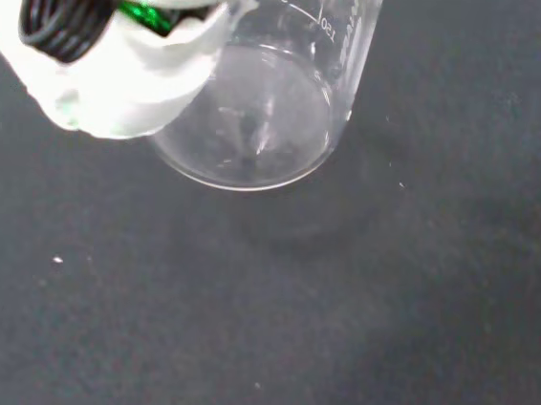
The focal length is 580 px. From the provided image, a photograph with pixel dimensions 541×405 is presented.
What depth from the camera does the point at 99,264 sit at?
0.178 meters

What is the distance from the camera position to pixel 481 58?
239 mm

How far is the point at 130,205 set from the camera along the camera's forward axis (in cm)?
19.3

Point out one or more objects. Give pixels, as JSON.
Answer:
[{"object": "beaker", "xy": [268, 94]}]

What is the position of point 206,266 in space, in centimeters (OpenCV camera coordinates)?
(-1.9, 1.9, 17.5)

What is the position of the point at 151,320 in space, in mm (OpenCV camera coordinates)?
(-33, 33, 164)

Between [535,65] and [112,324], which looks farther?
[535,65]

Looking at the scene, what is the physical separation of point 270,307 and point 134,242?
0.049 metres

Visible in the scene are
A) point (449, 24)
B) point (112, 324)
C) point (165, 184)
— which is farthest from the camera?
point (449, 24)

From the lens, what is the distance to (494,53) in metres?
0.241

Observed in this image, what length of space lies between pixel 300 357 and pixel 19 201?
0.357 ft

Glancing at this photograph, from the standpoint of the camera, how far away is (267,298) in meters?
0.167

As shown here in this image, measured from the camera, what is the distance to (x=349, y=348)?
0.509 ft

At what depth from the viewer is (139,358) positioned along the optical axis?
6.15 inches

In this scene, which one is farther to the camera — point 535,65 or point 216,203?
point 535,65

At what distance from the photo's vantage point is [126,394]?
0.150 meters

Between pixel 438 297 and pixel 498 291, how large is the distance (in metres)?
0.017

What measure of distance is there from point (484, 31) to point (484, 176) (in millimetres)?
89
